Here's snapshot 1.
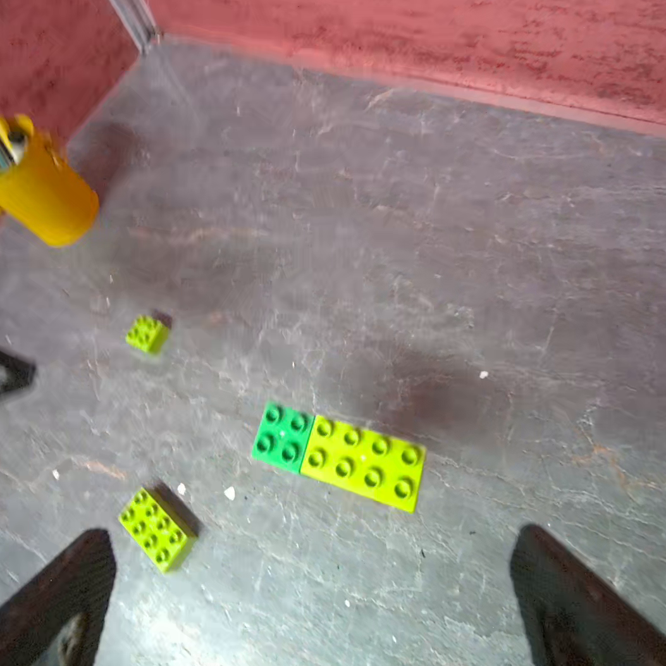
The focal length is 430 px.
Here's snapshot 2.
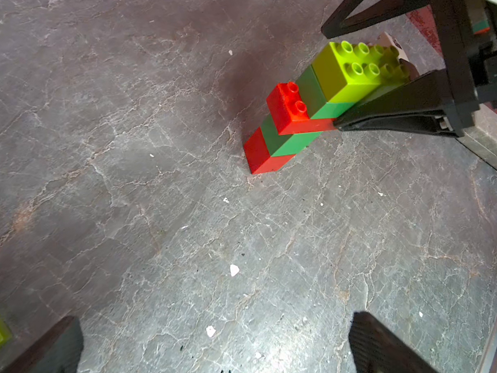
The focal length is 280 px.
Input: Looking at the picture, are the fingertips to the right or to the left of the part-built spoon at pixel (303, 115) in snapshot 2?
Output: left
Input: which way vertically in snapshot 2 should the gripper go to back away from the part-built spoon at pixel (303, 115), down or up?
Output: down
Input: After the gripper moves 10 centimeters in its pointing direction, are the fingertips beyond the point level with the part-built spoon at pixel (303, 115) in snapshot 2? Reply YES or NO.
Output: NO
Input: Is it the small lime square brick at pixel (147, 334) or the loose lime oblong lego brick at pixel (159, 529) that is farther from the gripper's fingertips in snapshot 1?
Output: the small lime square brick
